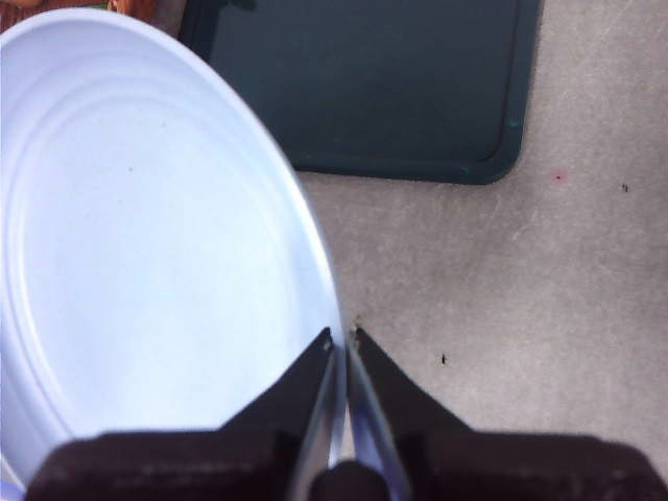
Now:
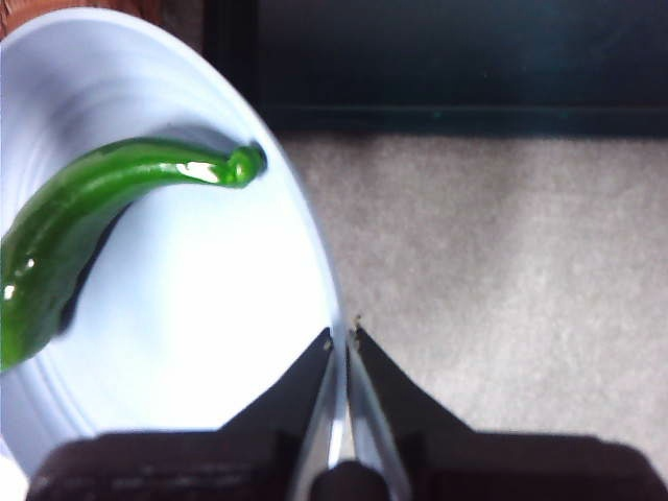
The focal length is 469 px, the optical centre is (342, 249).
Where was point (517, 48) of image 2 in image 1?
[354, 126]
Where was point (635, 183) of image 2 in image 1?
[410, 201]
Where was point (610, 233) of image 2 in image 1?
[398, 229]
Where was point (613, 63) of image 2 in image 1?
[400, 138]
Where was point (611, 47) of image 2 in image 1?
[400, 130]
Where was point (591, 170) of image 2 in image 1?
[389, 194]
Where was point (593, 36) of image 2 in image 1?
[392, 124]
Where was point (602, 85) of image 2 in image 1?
[395, 149]
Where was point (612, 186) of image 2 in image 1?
[399, 203]
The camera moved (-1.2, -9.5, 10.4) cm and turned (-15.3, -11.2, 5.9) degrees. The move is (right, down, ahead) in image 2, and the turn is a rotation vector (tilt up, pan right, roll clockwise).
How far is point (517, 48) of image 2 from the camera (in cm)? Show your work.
Match in image 1: (354, 126)
Lens distortion: small
With the camera's turn undone = (354, 126) rotated by (15.3, 11.2, -5.9) degrees = (433, -33)
Parallax in x = 433 − 517 = -84 px
Pixels from centre = 433 − 342 = 91 px
Depth = (focal length × move right − pixels from centre × move ahead) / parallax = (469 × (-1.2) − 91 × 10.4) / (-84) = (-562.8 − 946.4) / (-84) = -1509.2 / (-84) = 18.0 cm
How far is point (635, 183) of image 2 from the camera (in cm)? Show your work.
Match in image 1: (410, 201)
Lens distortion: small
With the camera's turn undone = (410, 201) rotated by (15.3, 11.2, -5.9) degrees = (503, 48)
Parallax in y = 48 − 183 = -135 px
Pixels from centre = 48 − 249 = -201 px
Depth = (focal length × move down − pixels from centre × move ahead) / parallax = (469 × (-9.5) − (-201) × 10.4) / (-135) = (-4455.5 − (-2090.4)) / (-135) = -2365.1 / (-135) = 17.5 cm
